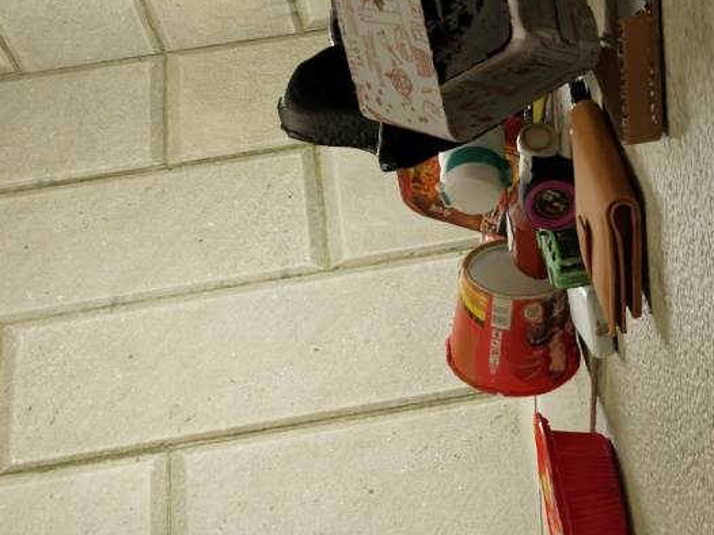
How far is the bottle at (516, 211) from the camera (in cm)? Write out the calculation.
Edges: (537, 123), (526, 275)
Real span ≈ 13.6 cm
Span in pixels = √((537 − 526)² + (275 − 123)²) = 152 px
Focal length ≈ 1250 px
Distance = focal length × real span / span in pixels = 1250 × 13.6 / 152 = 111.8 cm
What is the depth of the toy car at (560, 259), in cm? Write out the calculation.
Edges: (553, 230), (569, 290)
Real span ≈ 5.1 cm
Span in pixels = √((569 − 553)² + (290 − 230)²) = 62 px
Distance = focal length × real span / span in pixels = 1250 × 5.1 / 62 = 102.8 cm
